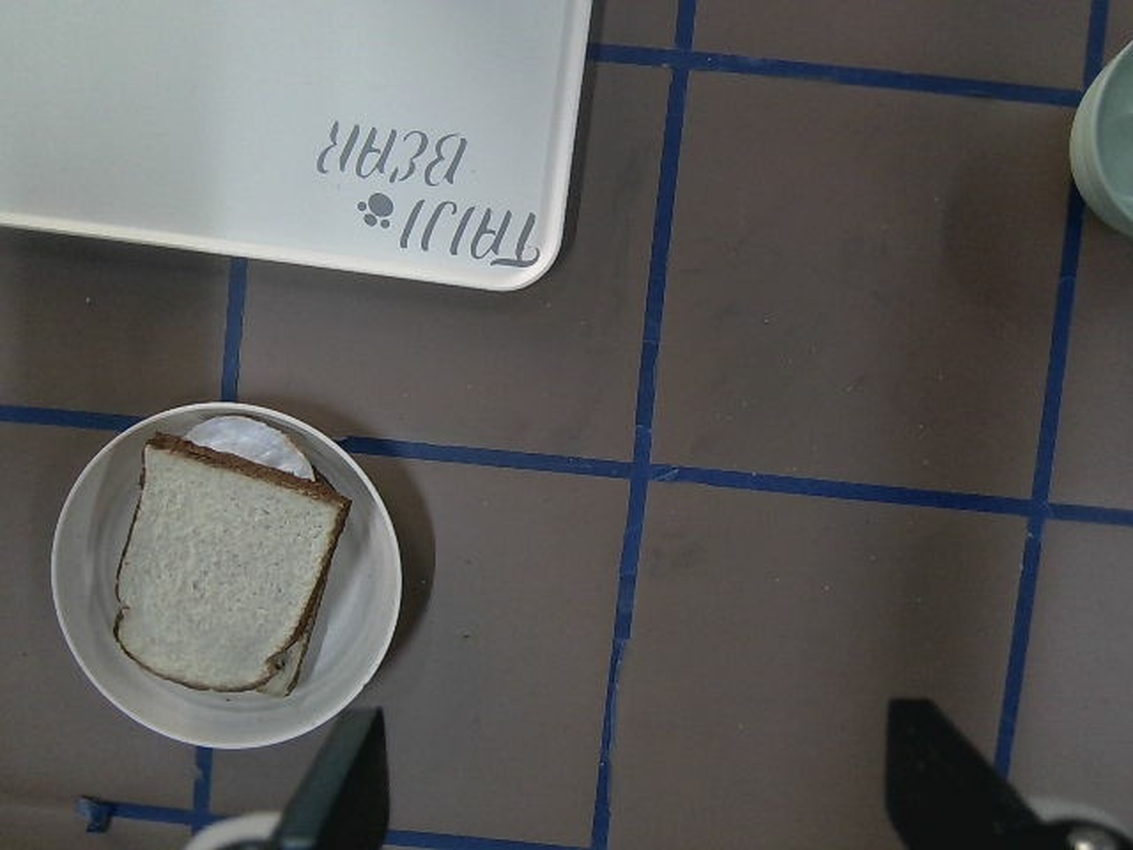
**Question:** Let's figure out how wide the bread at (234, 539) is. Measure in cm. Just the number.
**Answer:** 10.6

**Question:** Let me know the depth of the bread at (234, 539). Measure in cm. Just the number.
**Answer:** 44.6

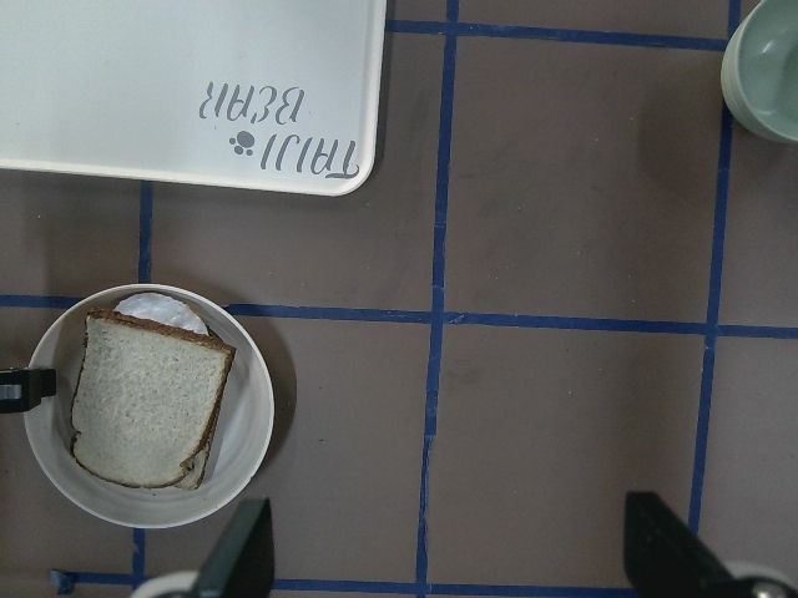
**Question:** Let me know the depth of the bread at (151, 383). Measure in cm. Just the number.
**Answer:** 44.5

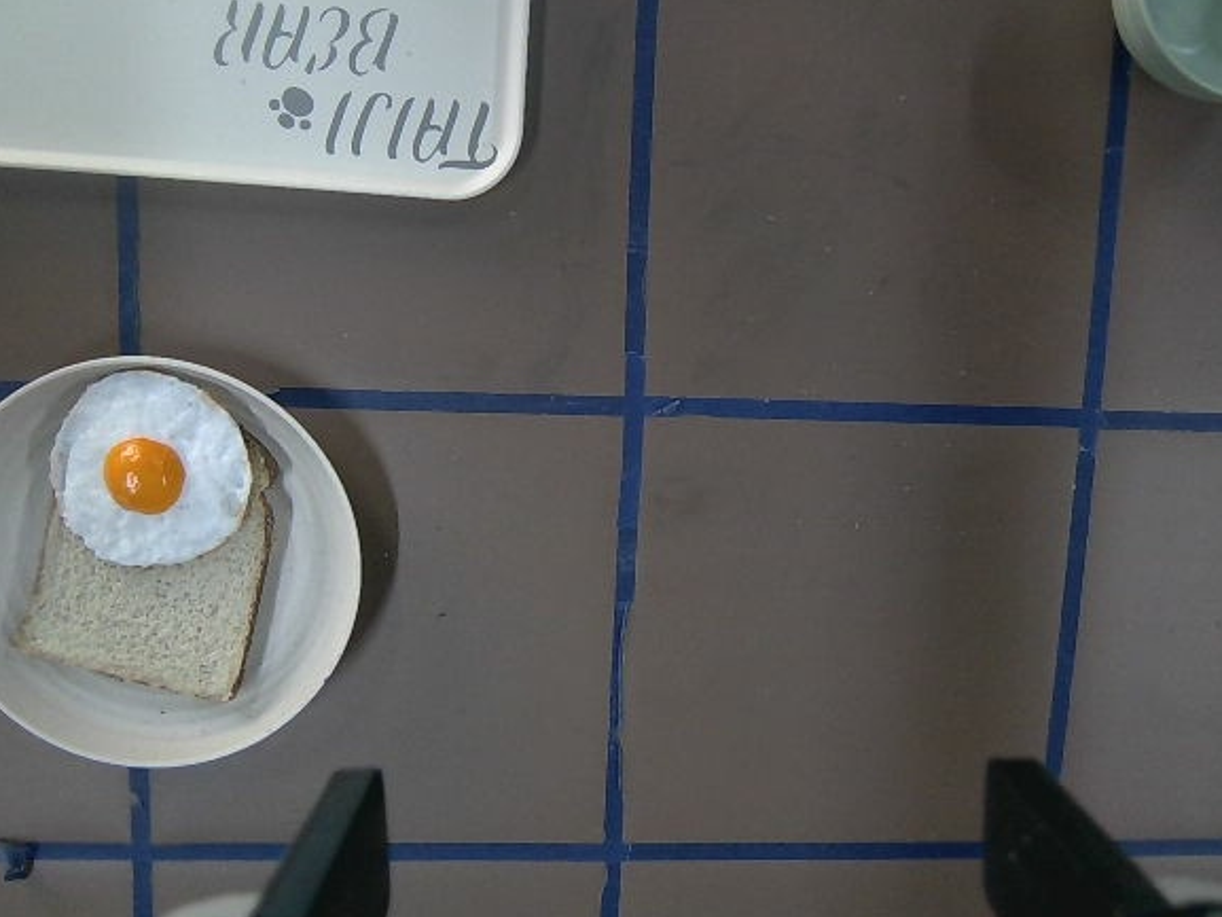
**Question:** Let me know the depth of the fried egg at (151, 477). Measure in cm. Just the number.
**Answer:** 45.0

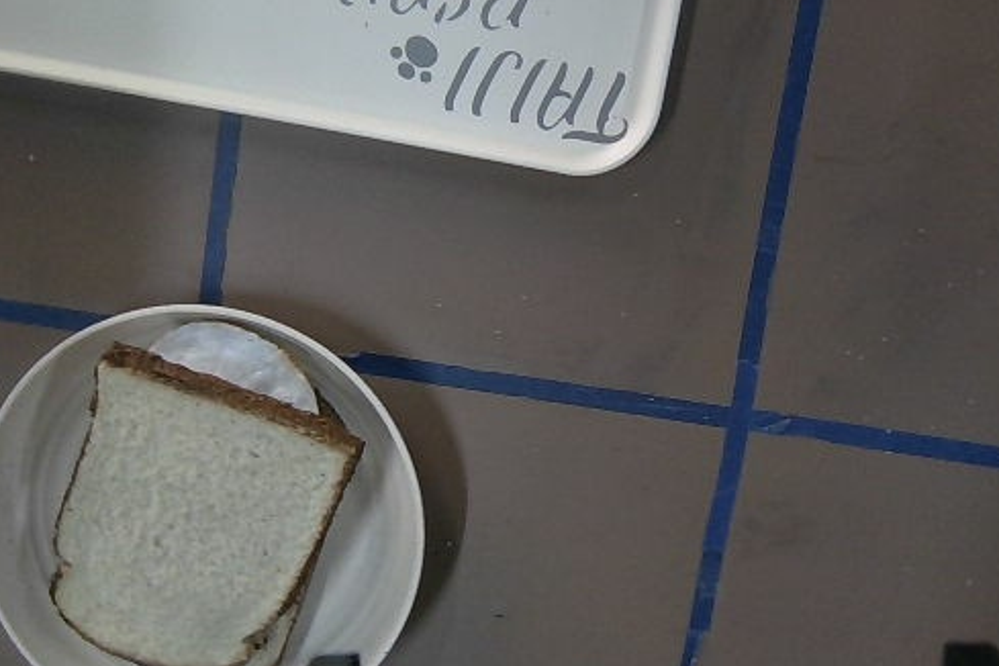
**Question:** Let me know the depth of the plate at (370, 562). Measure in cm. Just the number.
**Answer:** 43.4

